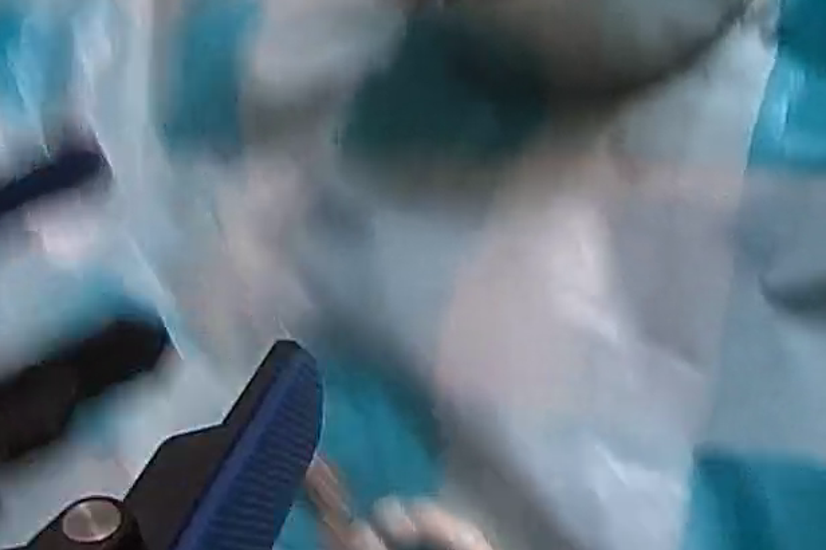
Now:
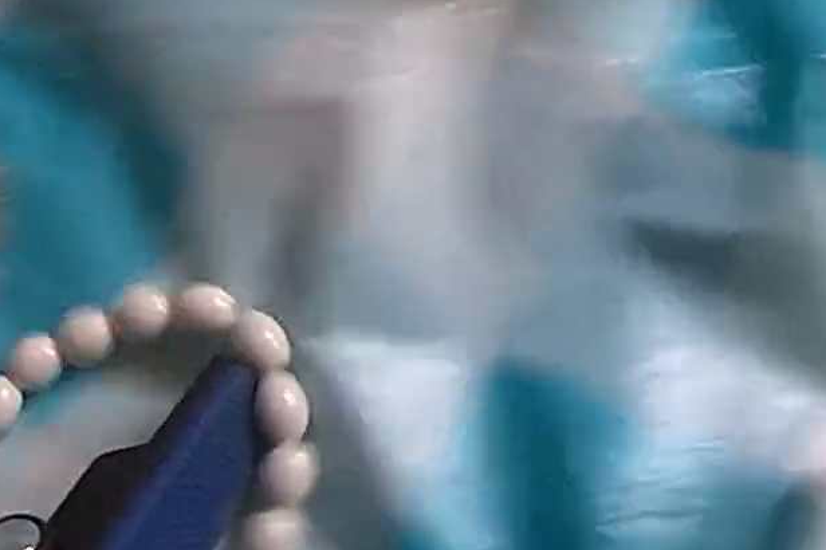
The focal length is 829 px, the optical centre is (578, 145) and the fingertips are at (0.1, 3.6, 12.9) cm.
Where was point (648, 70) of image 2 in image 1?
[747, 145]
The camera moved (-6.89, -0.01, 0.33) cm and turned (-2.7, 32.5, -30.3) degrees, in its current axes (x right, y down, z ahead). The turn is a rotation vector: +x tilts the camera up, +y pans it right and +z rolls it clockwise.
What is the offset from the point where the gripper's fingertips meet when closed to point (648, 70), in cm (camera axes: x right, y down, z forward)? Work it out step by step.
Same point in image 1: (747, 145)
Lens distortion: small
Corrected for the turn = (747, 145) rotated by (2.7, -32.5, 30.3) degrees = (270, 66)
Shift in x = 270 - 648 = -378 px
Pixels from centre = 270 - 578 = -308 px
Depth = (focal length * move right - pixels from centre * move ahead) / shift = (829 * (-6.89) - (-308) * 0.33) / (-378) = (-5711.81 - (-101.64)) / (-378) = -5610.17 / (-378) = 14.8 cm
Right of the camera = (x - centre x) * depth / focal length = (648 - 578) * 14.8 / 829 = 1.2 cm
Down from the camera = (y - centre y) * depth / focal length = (70 - 145) * 14.8 / 829 = -1.3 cm
Offset = (right, down, depth) - fingertips = (1.2, -1.3, 14.8) - (0.1, 3.6, 12.9) = (1.1, -4.9, 1.9) cm
Between the fingers? no
